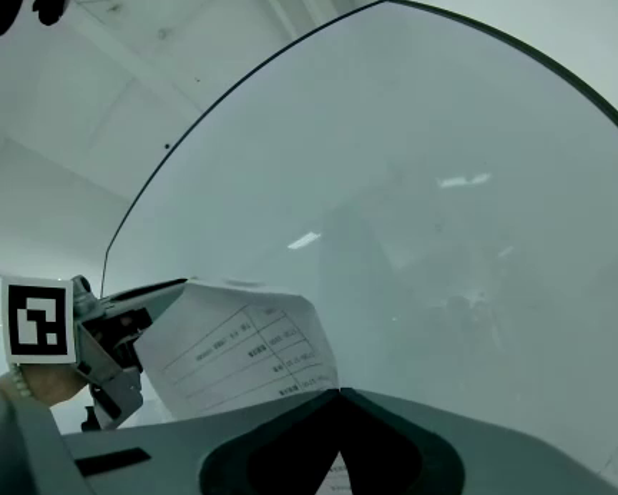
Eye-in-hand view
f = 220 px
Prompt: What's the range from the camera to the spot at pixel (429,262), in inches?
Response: 4.9

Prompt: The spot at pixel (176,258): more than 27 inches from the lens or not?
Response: No.

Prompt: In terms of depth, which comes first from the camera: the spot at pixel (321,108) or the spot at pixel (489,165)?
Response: spot at pixel (489,165)

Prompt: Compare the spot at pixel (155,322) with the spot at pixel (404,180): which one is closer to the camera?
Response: spot at pixel (404,180)

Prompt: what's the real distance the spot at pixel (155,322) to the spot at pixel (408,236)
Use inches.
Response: 9.8

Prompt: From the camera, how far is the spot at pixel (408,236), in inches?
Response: 5.5

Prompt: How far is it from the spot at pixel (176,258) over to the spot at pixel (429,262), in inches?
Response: 13.2

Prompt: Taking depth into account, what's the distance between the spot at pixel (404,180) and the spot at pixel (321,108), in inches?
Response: 6.2

